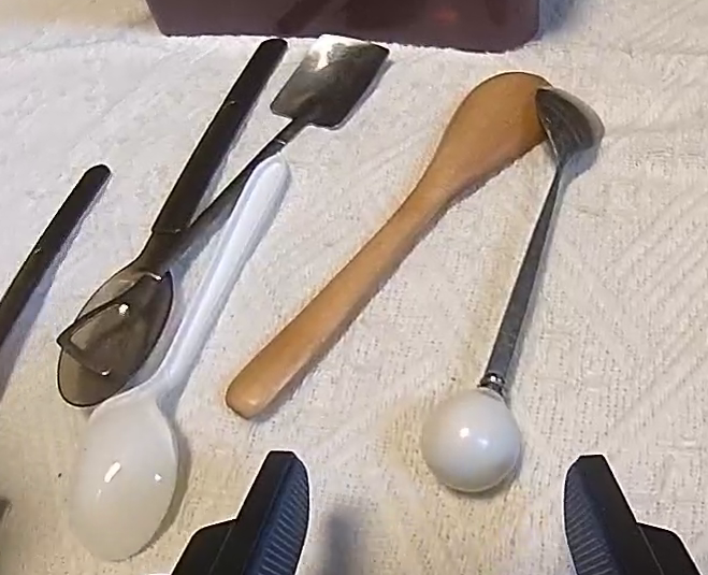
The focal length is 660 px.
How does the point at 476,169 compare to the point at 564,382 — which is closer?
the point at 564,382

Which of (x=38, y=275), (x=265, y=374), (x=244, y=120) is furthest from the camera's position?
(x=244, y=120)

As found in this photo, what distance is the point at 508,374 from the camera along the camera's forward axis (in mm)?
160

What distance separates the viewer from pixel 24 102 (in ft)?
0.947

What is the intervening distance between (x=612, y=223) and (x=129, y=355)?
0.467 ft

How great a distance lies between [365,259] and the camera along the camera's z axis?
0.185 m

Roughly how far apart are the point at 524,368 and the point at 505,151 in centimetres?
7.3

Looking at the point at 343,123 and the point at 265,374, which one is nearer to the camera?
the point at 265,374

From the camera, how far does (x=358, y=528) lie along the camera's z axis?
0.146m

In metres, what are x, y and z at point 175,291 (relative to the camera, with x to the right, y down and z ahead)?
(-0.055, 0.001, 0.198)

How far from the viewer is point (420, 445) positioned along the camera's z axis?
15.4 centimetres

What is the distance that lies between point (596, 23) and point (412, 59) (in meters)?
0.075

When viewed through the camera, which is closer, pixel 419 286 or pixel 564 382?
pixel 564 382

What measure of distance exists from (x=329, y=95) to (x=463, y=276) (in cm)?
9.5

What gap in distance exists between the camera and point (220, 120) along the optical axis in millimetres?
236

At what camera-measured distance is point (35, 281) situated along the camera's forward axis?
21.5 cm

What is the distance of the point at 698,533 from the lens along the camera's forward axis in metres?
0.126

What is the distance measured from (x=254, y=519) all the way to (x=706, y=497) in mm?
101

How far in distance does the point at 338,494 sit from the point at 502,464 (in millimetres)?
40

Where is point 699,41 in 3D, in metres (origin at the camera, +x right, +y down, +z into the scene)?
(0.131, -0.096, 0.217)

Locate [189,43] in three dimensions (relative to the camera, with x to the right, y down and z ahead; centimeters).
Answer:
(-7.7, -11.0, 28.1)

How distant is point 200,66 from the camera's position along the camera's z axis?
0.267 meters

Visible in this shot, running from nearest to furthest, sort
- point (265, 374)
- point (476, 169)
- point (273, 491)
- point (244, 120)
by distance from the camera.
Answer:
point (273, 491) → point (265, 374) → point (476, 169) → point (244, 120)
